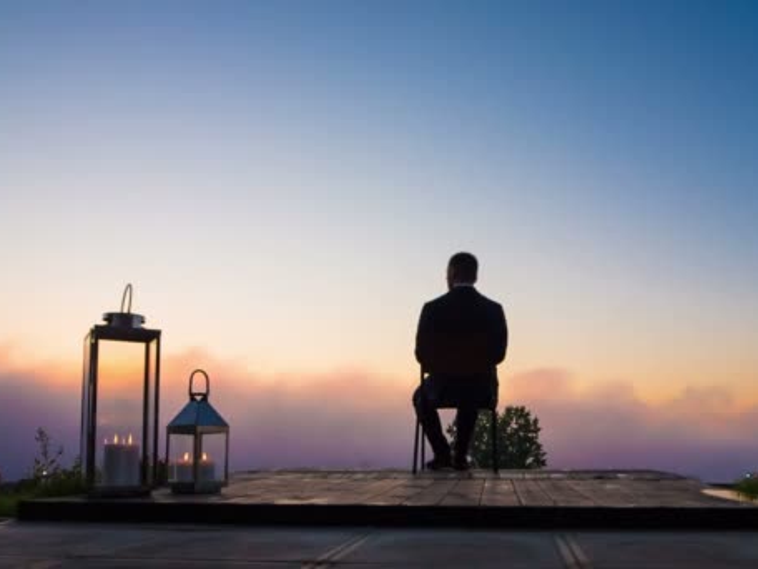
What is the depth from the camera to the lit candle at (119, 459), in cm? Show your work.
Edges: (121, 436), (121, 486)
Real size across the view ≈ 27.7 cm
Apparent size = 486 - 436 = 50 px
Focal length ≈ 1030 px
Distance = focal length · real size / apparent size = 1030 · 27.7 / 50 = 570.6 cm
